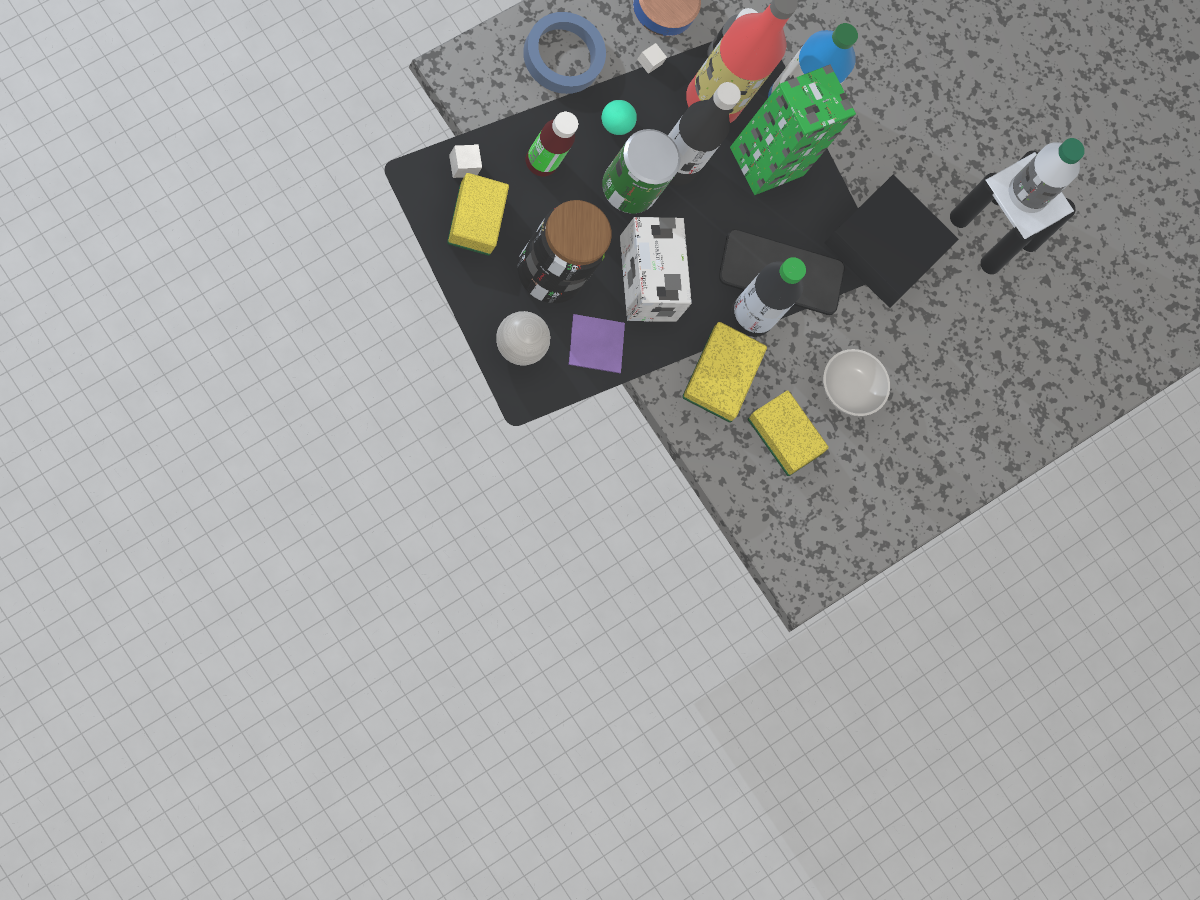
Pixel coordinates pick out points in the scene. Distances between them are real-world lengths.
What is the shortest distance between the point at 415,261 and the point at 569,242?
3.156 feet

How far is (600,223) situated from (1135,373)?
0.785 m

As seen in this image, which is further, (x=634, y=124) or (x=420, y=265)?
(x=420, y=265)

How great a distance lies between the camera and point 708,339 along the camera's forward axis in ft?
14.504

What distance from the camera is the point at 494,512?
509.9 cm

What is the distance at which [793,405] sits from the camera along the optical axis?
4.400 meters

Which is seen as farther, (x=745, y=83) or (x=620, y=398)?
(x=620, y=398)

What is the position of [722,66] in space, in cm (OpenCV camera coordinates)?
(15.4, -48.3, 438.8)

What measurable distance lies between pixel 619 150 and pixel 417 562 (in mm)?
841

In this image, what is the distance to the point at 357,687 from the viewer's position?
4.964 m

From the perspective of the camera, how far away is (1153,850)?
5212 mm

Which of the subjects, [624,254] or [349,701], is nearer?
[624,254]

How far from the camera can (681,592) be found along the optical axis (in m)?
5.138

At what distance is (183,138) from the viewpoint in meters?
5.148

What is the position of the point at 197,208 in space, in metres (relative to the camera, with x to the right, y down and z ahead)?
(-0.591, -0.355, 5.120)

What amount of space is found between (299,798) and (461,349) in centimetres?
72.6

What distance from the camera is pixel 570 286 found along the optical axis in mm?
4325
